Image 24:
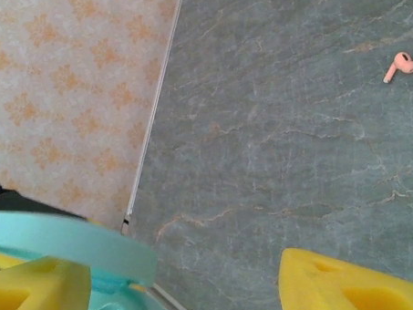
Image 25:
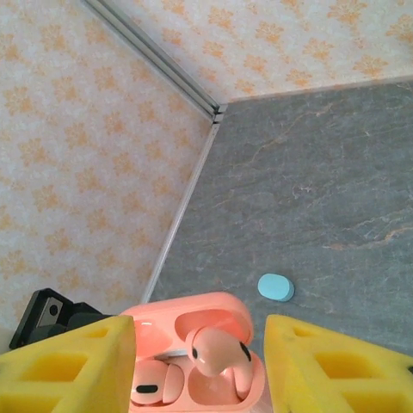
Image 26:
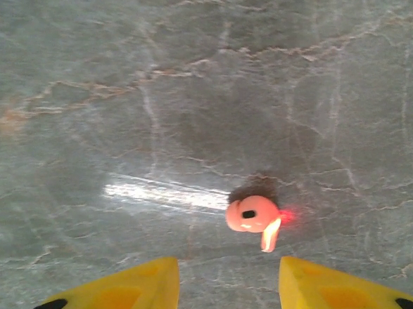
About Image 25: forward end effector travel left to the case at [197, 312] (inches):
0.9
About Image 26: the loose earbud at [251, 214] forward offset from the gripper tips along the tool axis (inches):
1.0
